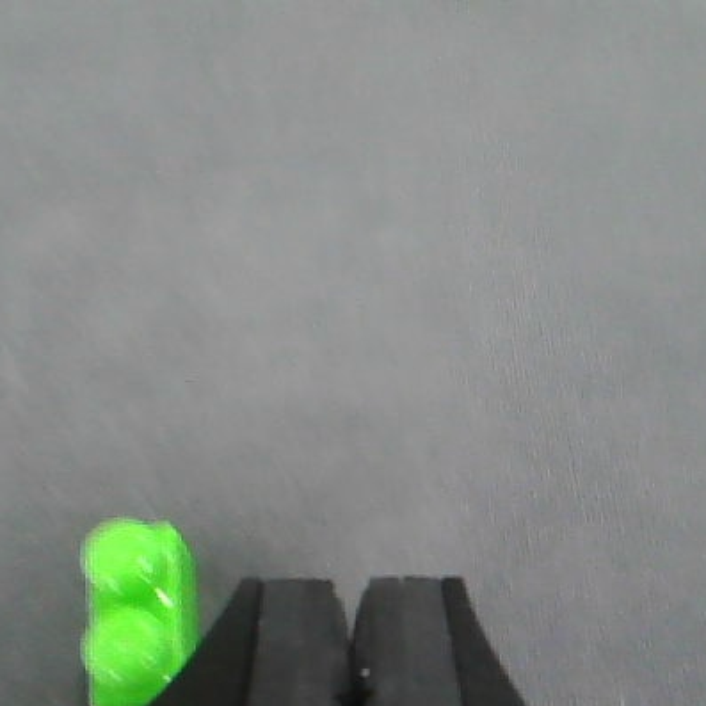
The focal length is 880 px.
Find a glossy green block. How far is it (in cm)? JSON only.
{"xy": [144, 632], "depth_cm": 29.4}
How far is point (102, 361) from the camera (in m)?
0.403
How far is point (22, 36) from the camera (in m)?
0.509
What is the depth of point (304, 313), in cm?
41.3
